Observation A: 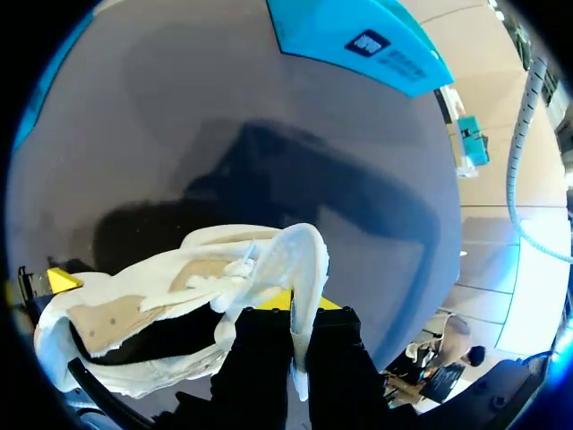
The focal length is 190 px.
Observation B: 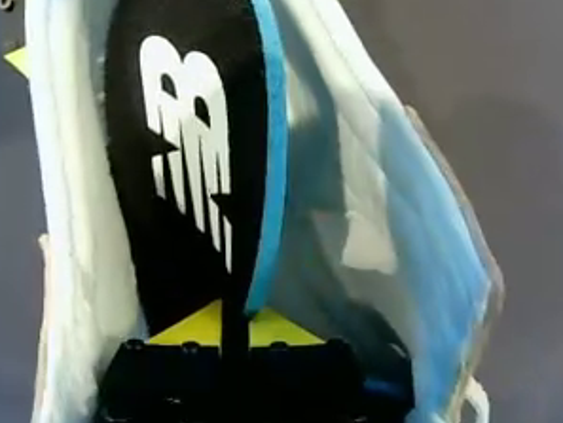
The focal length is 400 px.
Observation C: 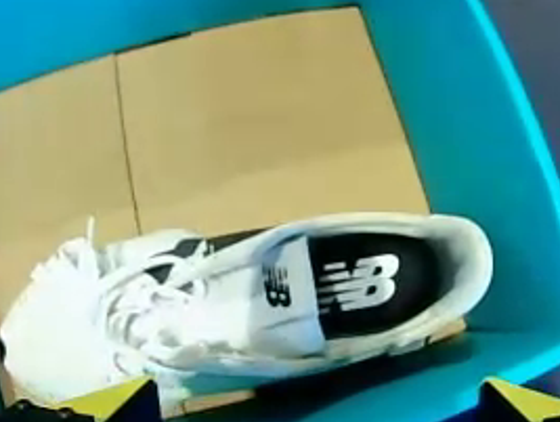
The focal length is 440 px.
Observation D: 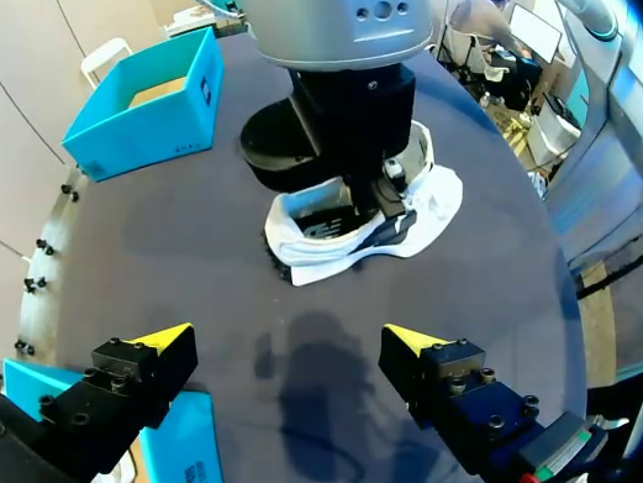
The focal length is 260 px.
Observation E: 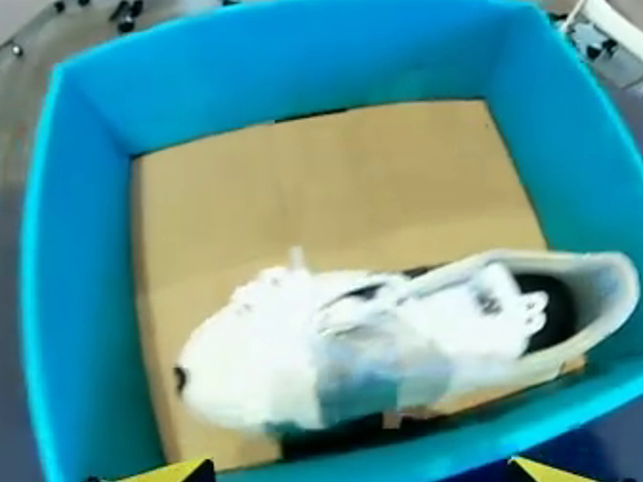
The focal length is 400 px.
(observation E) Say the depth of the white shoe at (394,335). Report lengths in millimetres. 197
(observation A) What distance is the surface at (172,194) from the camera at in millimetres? 140
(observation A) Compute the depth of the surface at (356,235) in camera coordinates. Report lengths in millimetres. 242
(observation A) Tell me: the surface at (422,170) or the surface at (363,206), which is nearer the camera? surface at (363,206)
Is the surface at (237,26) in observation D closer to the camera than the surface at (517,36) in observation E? no
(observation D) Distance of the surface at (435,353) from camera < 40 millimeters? no
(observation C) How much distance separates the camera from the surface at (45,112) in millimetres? 319
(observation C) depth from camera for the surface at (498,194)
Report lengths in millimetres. 228
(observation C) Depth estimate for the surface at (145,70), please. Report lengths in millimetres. 332
